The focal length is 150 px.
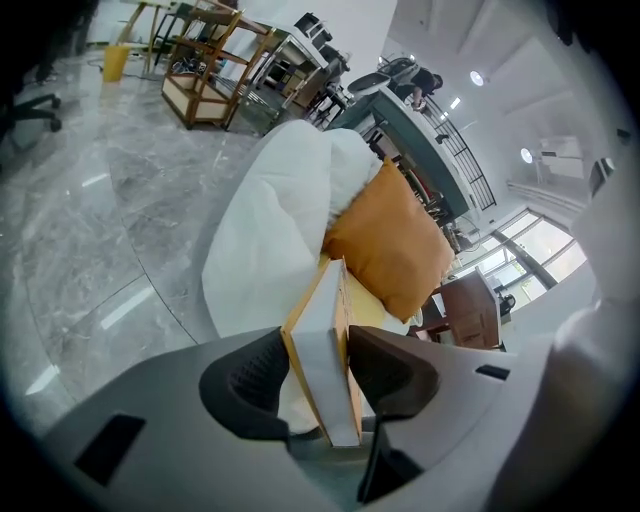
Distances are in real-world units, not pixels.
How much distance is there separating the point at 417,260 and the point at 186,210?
84.1cm

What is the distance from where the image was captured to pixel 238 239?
0.455 ft

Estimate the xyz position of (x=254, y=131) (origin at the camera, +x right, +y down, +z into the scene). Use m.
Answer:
(-0.570, -1.072, 1.064)

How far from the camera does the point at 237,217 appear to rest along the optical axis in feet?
0.48

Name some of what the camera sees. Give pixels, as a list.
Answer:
- book (323, 384)

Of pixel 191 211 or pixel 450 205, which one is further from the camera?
pixel 450 205

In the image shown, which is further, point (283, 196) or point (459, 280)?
point (459, 280)

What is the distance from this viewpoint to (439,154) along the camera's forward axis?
50.4cm

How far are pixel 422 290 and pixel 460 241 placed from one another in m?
1.74

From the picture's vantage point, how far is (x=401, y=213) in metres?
0.43

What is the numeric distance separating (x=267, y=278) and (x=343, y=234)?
0.33m

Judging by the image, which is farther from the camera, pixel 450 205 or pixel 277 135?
pixel 450 205

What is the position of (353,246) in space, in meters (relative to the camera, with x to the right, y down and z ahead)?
(0.103, -0.020, 0.451)

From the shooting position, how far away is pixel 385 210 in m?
0.43

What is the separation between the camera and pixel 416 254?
1.505 feet

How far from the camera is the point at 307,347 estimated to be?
7.3 cm

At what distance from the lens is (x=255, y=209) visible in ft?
0.52

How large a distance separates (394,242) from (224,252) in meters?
0.45
